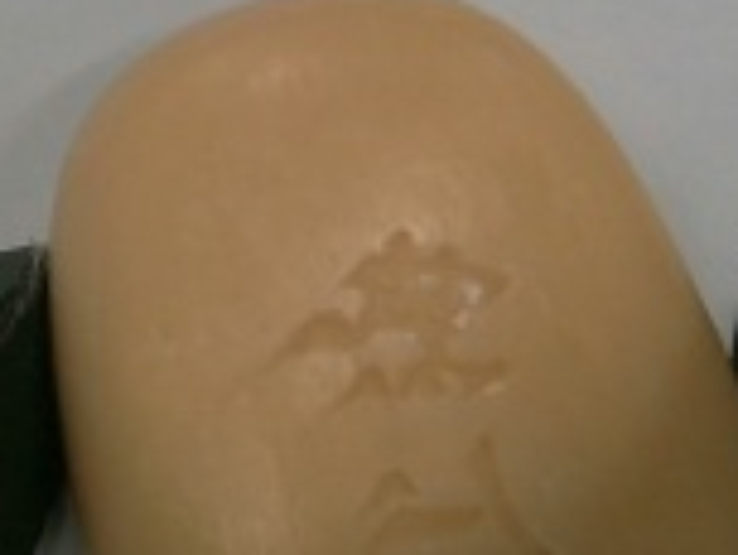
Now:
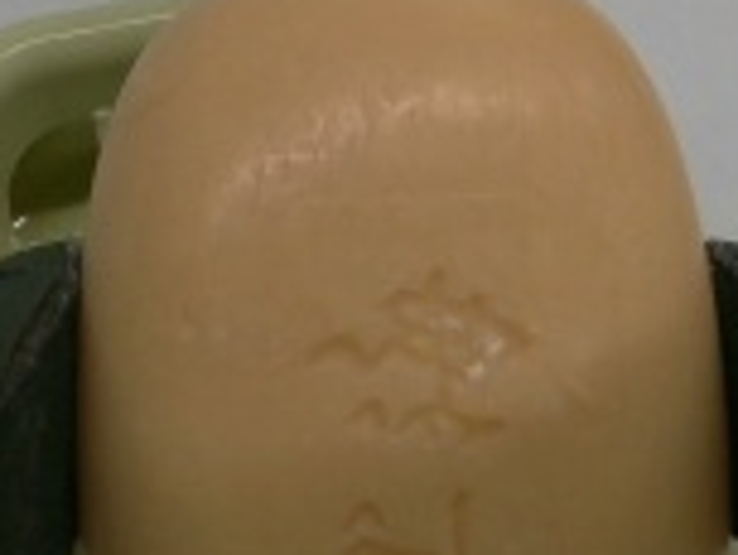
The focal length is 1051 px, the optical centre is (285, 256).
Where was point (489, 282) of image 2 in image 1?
moved
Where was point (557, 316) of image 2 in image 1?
moved
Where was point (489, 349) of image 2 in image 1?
moved
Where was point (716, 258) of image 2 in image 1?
on the gripper
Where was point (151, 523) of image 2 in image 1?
moved
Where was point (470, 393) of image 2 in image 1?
moved
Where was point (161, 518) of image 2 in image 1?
moved
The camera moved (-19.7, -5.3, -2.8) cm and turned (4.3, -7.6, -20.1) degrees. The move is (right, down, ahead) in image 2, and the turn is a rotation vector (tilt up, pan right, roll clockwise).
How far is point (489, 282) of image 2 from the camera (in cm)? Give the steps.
Same point in image 1: it moved, so can't triangulate
Depth by eye ≈ 7.9 cm
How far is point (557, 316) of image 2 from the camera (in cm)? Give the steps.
Same point in image 1: it moved, so can't triangulate
Depth by eye ≈ 7.9 cm
